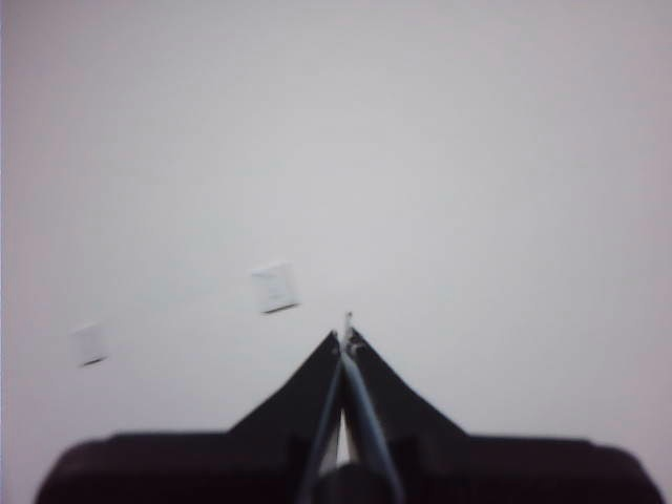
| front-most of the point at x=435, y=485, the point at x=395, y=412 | The point at x=435, y=485 |
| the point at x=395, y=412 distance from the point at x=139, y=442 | 4.8cm |
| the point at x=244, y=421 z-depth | 8.5cm |
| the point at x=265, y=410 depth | 8.7cm |
